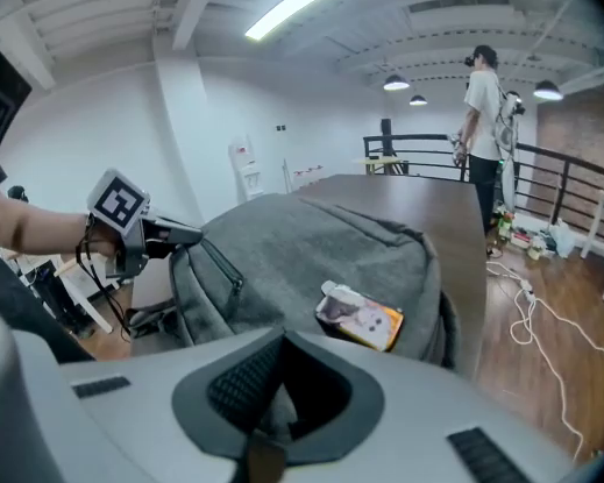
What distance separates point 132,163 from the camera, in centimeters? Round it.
146 centimeters
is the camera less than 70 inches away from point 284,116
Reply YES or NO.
NO
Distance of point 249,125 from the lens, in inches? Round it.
94 inches
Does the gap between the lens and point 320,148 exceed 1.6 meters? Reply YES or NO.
YES
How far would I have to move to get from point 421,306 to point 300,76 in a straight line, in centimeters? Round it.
419 centimeters
